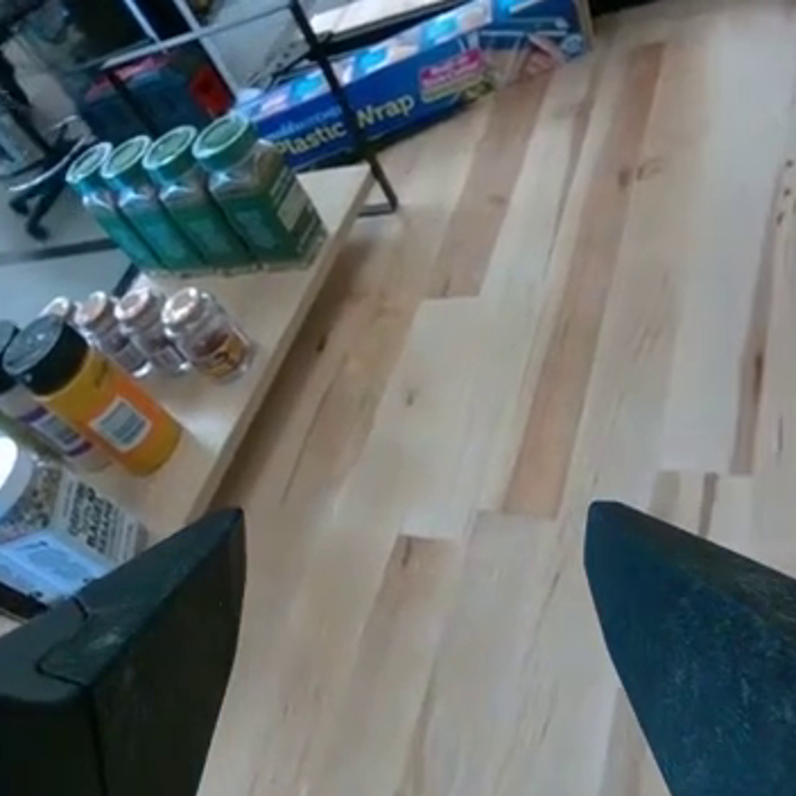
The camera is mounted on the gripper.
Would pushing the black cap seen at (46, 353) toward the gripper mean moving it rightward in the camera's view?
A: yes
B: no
A
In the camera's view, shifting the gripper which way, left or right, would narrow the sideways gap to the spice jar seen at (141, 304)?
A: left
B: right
A
